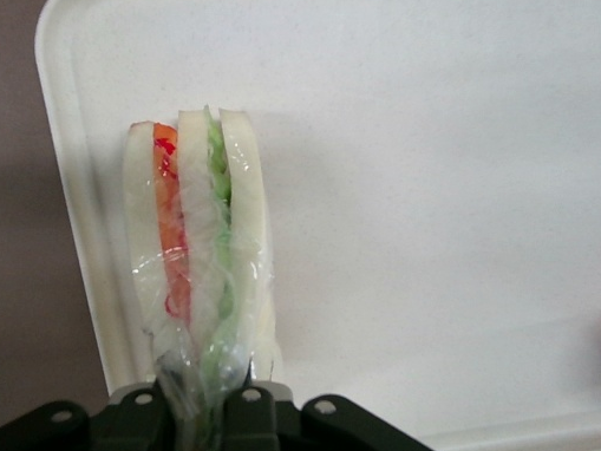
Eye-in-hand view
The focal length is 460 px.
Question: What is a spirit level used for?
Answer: It is used to check whether a surface is perfectly horizontal or vertical.

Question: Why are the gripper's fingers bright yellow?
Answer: The gripper's fingers are black, not bright yellow.

Question: Does the gap between the lens and the cream tray near x=458, y=158 exceed 30 centimetres? True or false?
Answer: False

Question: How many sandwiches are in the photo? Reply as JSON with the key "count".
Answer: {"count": 1}

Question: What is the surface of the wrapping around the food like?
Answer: Clear, shiny and wrinkled

